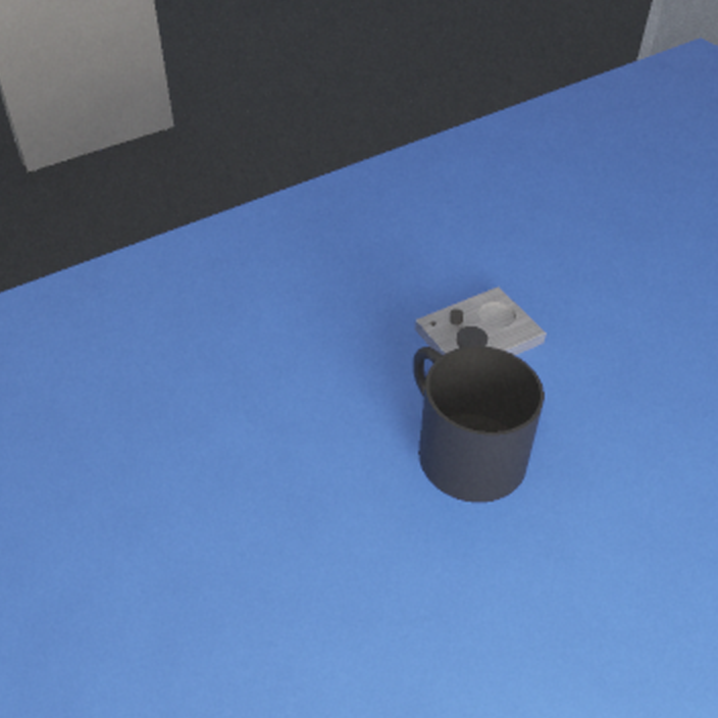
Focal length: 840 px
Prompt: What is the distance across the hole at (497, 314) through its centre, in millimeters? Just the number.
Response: 36

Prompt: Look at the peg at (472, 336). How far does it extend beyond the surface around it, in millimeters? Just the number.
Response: 6

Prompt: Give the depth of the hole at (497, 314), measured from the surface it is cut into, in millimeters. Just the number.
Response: 6

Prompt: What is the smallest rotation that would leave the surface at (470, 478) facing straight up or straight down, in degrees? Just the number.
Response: 90

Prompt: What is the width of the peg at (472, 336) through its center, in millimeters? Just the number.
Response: 29

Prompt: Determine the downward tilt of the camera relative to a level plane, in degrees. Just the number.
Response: 47

